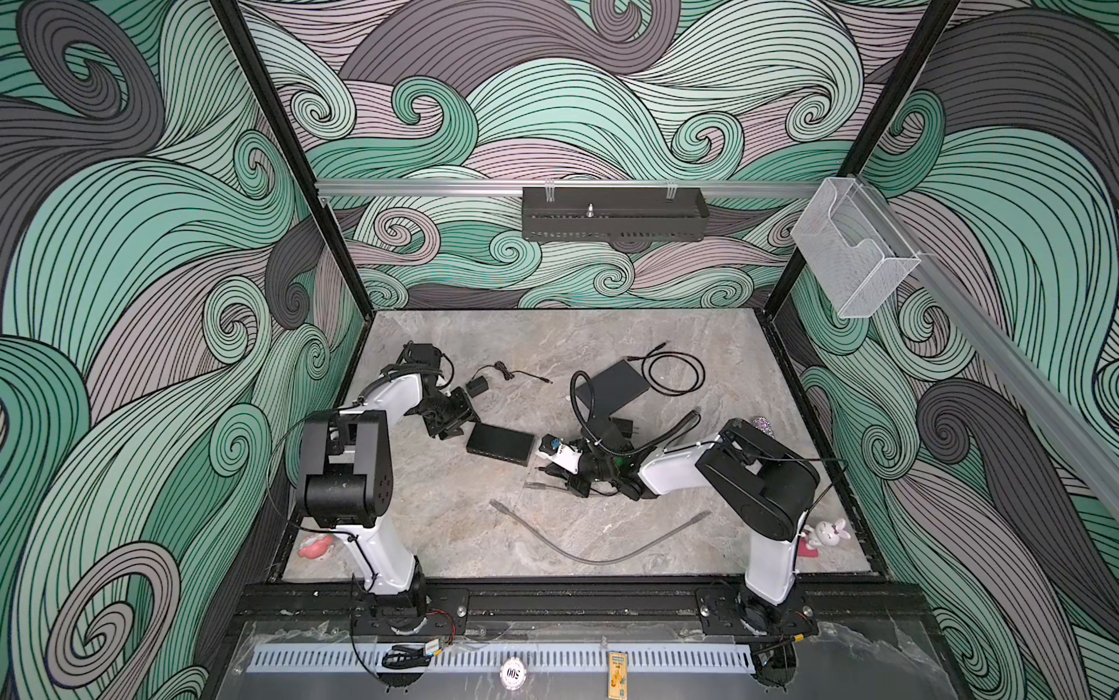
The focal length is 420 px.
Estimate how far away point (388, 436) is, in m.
0.527
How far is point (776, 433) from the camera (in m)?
0.986
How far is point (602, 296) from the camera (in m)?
1.265
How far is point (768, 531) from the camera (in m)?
0.506
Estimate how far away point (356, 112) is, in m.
0.872
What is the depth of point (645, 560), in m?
0.810
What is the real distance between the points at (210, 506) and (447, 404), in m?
0.414
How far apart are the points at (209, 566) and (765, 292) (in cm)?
141.5
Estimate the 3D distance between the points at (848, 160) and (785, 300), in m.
0.398
